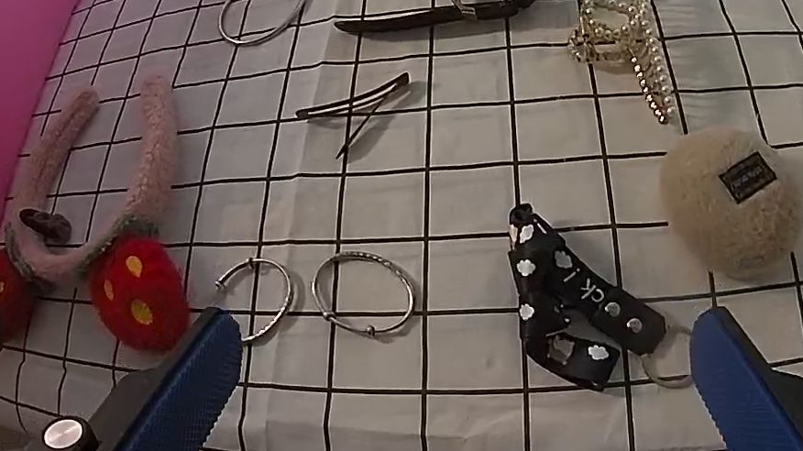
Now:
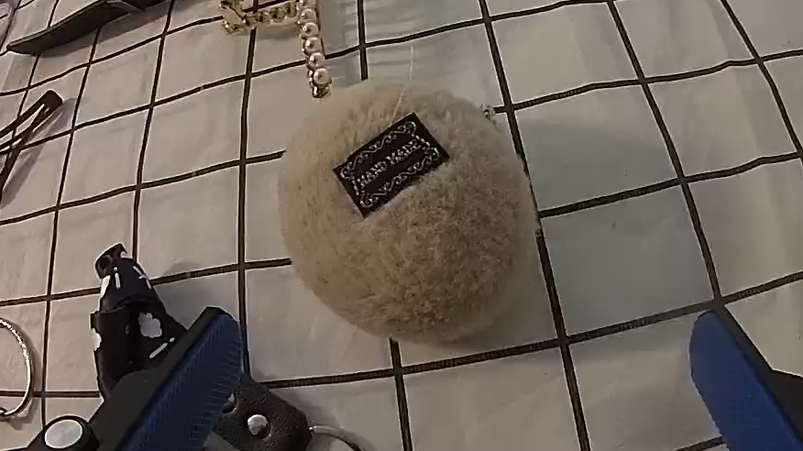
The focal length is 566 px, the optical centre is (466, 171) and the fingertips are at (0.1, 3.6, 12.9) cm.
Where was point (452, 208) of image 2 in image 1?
[780, 204]
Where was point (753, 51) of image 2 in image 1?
out of view
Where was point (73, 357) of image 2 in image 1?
[454, 284]
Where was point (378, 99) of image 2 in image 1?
[737, 139]
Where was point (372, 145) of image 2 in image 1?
[739, 165]
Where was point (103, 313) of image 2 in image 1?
[536, 252]
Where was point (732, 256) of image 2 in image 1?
out of view
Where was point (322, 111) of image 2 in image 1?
[697, 140]
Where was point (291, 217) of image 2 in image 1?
[687, 198]
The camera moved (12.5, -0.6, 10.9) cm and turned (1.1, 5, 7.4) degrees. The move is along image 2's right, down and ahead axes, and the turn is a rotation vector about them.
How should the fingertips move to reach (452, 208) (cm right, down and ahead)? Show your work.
Match in image 1: (780, 204)
Lens distortion: too large to triangulate
Depth ≈ 12.9 cm
Right of the camera = (x - centre x) × depth / focal length = (452 - 466) × 12.9 / 566 = -0.3 cm
Down from the camera = (y - centre y) × depth / focal length = (208 - 171) × 12.9 / 566 = 0.8 cm
From the fingertips = (right, down, depth) - fingertips = (-0.3, 0.8, 12.9) - (0.1, 3.6, 12.9) = (-0.4, -2.8, 0.0) cm
If I closed now, would that point be between the fingertips? no
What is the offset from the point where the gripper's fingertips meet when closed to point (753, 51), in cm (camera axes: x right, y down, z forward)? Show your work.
Match in image 1: out of view, so can't triangulate
Depth ≈ 18.6 cm
Right of the camera ≈ 10.5 cm
Down from the camera ≈ -4.4 cm
From the fingertips = (right, down, depth) - fingertips = (10.5, -4.4, 18.6) - (0.1, 3.6, 12.9) = (10.4, -8.0, 5.7) cm
If I closed now, would that point be between the fingertips? no
